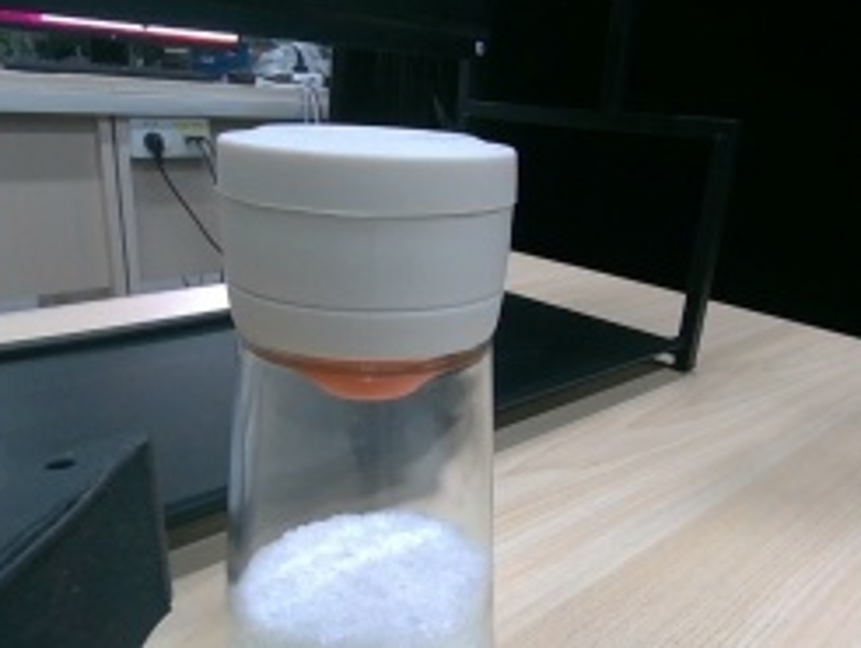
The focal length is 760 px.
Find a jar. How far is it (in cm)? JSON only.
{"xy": [362, 208], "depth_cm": 12.9}
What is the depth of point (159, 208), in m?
1.53
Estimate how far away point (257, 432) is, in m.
0.15
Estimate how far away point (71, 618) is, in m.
0.07
